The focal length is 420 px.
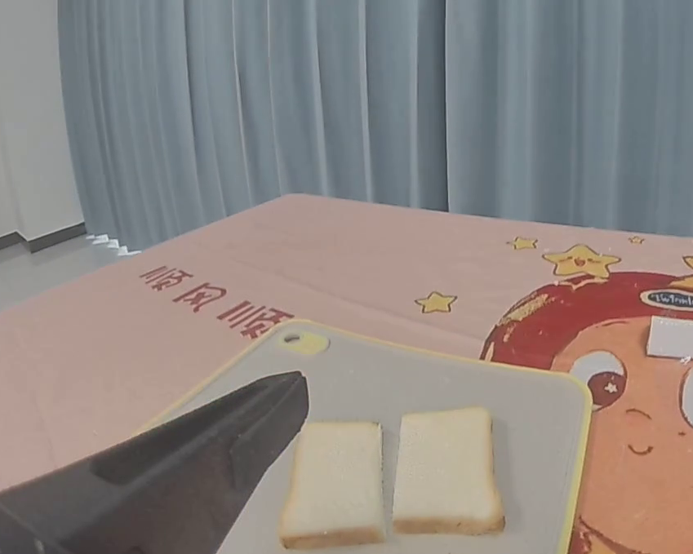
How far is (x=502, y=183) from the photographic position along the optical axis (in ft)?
3.344

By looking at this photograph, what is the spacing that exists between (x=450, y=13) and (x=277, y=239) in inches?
28.17

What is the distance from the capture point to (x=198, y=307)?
44.5cm

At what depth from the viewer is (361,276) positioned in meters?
0.458

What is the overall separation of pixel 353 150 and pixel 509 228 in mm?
866

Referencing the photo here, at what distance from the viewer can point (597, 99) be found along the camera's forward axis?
79.2cm

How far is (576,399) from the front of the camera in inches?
9.60

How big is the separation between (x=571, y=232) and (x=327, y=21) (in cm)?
105.9

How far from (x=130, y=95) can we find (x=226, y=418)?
2472mm

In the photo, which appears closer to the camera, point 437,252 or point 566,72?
point 437,252

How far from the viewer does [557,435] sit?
0.224 metres

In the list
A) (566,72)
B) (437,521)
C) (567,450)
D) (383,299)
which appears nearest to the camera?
(437,521)

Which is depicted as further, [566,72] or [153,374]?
[566,72]

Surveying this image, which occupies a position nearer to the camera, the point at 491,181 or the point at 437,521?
the point at 437,521

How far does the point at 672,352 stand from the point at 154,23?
221.3 centimetres

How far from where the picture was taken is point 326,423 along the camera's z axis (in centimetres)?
26.3

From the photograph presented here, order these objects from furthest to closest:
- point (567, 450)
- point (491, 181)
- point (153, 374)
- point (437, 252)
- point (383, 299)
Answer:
point (491, 181), point (437, 252), point (383, 299), point (153, 374), point (567, 450)

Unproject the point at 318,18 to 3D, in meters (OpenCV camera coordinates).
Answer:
(-0.131, -0.766, 1.179)

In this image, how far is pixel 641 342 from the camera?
272 mm

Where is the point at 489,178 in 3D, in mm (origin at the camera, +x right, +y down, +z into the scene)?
(360, -251, 1035)

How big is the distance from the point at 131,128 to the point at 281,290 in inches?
86.18

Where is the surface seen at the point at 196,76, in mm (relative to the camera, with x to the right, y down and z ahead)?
(-660, -770, 1672)

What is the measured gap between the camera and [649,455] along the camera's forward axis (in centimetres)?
19.3
